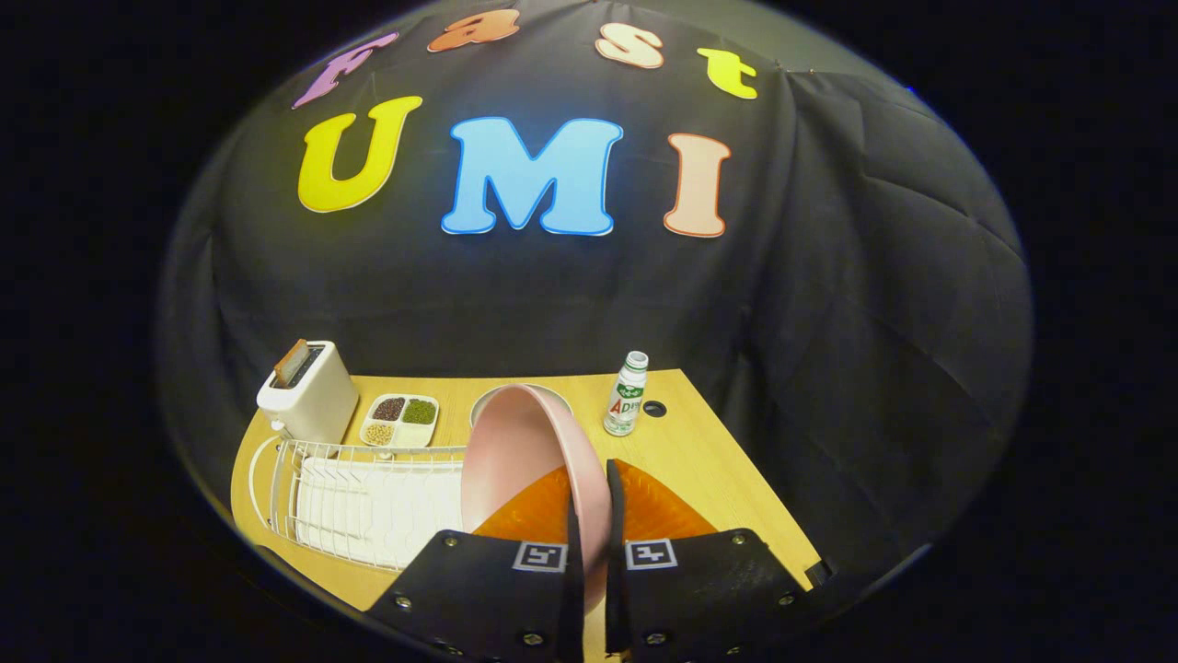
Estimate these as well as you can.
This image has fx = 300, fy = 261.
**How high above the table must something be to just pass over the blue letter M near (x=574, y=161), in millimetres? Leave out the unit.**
610

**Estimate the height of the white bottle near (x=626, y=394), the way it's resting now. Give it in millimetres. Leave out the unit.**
184

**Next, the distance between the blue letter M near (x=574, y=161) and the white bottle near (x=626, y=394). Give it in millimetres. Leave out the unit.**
492

